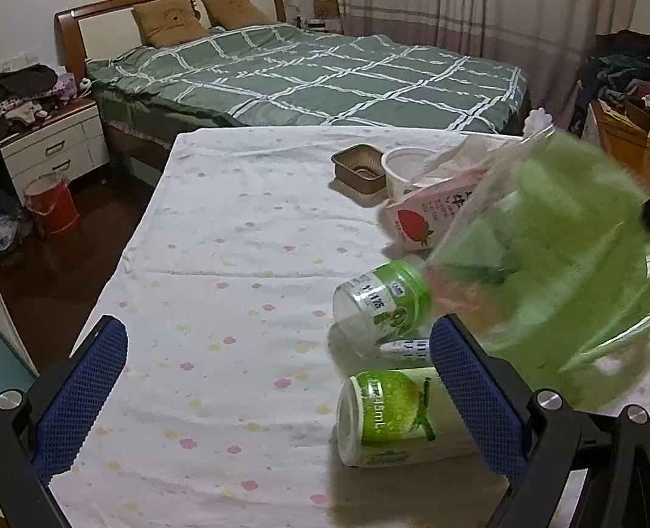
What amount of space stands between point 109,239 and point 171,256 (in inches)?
55.65

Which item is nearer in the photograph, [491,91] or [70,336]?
[70,336]

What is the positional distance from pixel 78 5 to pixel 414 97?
1.978m

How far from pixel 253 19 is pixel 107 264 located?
2.059m

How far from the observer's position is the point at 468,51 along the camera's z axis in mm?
2604

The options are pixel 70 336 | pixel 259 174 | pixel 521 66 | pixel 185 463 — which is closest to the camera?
pixel 185 463

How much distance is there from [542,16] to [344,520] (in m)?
3.272

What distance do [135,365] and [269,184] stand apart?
272 mm

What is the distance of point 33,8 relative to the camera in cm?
122.2

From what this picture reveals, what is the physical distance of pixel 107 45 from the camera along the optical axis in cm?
166.8

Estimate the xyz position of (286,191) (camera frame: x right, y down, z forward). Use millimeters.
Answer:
(-45, -84, 431)

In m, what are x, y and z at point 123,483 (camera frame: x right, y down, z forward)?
(-0.118, 0.144, 0.181)

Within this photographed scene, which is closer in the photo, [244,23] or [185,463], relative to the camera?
[185,463]

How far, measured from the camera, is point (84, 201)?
5.550 feet

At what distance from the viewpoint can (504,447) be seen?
0.233 feet

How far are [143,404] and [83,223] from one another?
1.725 m

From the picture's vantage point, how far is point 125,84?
1471mm

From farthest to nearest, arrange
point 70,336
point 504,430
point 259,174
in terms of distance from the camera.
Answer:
point 70,336 → point 259,174 → point 504,430

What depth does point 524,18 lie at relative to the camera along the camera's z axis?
2186 millimetres

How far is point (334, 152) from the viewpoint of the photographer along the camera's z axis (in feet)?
1.628

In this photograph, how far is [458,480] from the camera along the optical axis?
0.197 m

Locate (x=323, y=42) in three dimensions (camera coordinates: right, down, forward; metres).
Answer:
(0.025, -1.431, 2.146)

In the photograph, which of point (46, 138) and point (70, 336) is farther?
point (46, 138)
